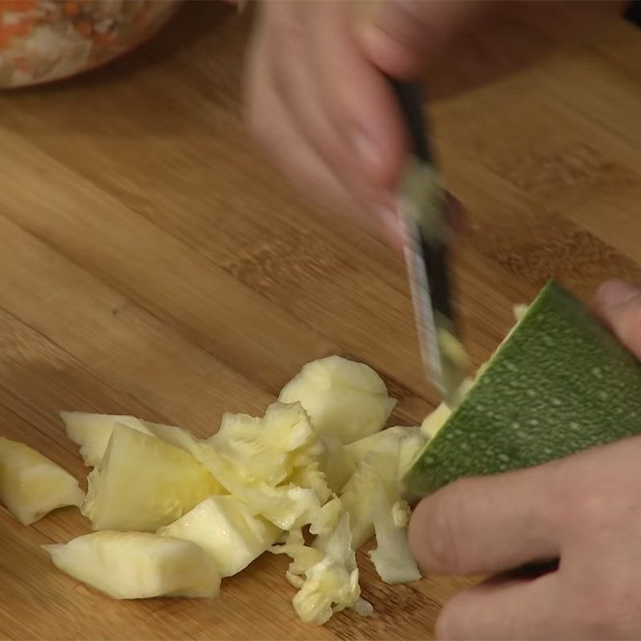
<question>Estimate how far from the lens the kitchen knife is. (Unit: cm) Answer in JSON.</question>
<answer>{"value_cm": 42.2}</answer>
